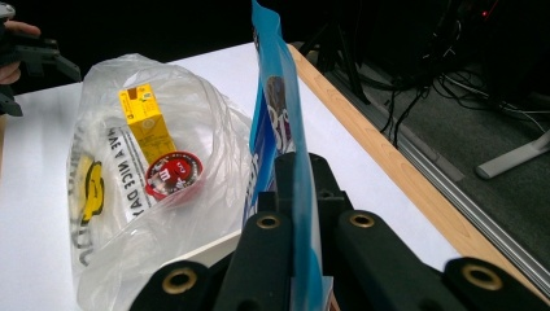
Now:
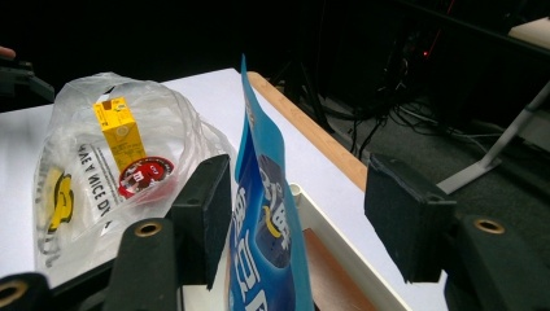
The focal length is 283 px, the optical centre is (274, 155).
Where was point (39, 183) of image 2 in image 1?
[71, 173]
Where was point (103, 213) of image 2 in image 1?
[132, 204]
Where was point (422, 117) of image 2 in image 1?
[470, 88]
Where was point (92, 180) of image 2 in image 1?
[122, 168]
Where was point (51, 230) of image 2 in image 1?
[83, 221]
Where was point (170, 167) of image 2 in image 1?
[197, 166]
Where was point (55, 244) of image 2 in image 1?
[87, 237]
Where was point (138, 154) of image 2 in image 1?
[165, 146]
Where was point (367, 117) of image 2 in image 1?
[407, 87]
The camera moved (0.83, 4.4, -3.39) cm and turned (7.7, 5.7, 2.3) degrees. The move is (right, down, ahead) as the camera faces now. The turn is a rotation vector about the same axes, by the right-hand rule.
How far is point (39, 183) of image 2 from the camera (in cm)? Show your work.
In image 1: (71, 173)
Lens distortion: small
Without the rotation = (71, 173) rotated by (-7.7, -5.7, -2.3) degrees = (22, 225)
Disparity in y = 225 - 183 = 42 px
Pixels from centre = 225 - 155 = 70 px
Depth = (focal length × move down - pixels from centre × move ahead) / disparity = (283 × 4.4 - 70 × (-3.39)) / 42 = (1245.2 - (-237.3)) / 42 = 1482.5 / 42 = 35.3 cm
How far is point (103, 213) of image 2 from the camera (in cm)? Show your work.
In image 1: (132, 204)
Lens distortion: small
Without the rotation = (132, 204) rotated by (-7.7, -5.7, -2.3) degrees = (92, 255)
Disparity in y = 255 - 213 = 42 px
Pixels from centre = 255 - 155 = 100 px
Depth = (focal length × move down - pixels from centre × move ahead) / disparity = (283 × 4.4 - 100 × (-3.39)) / 42 = (1245.2 - (-339)) / 42 = 1584.2 / 42 = 37.7 cm
